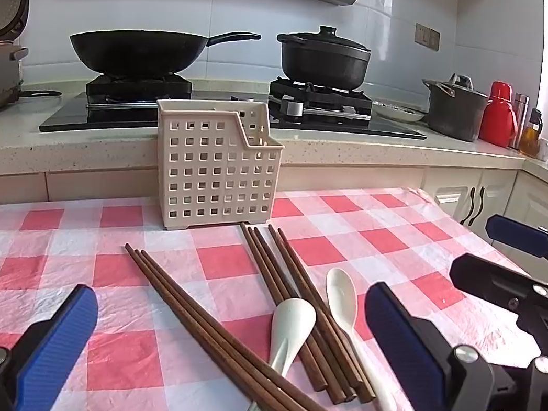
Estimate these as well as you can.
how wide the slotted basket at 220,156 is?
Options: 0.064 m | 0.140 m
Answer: 0.140 m
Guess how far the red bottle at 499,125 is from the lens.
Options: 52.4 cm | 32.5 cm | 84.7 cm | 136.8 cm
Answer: 84.7 cm
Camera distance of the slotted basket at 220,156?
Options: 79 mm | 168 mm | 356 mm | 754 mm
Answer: 356 mm
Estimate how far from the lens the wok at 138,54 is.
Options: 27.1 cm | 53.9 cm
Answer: 53.9 cm
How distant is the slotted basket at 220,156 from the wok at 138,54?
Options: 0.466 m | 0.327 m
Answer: 0.327 m
